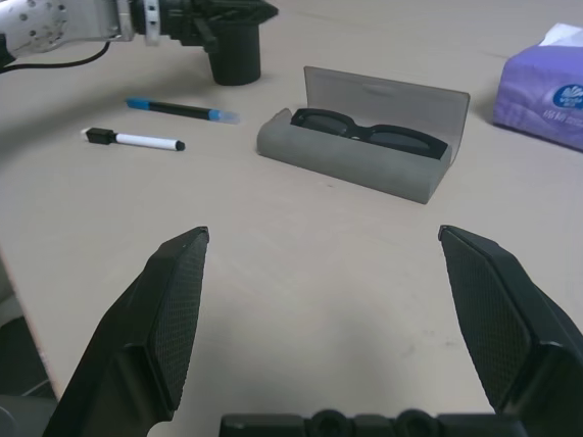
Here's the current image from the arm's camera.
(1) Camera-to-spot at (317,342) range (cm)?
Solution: ~22.5cm
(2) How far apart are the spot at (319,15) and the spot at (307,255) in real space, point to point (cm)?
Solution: ~62.9cm
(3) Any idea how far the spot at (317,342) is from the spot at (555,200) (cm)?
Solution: ~22.3cm
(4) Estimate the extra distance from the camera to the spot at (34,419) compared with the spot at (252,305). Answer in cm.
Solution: ~10.5cm
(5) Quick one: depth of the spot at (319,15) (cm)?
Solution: ~75.4cm
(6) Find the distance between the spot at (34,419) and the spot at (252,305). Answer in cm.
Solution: ~25.8cm
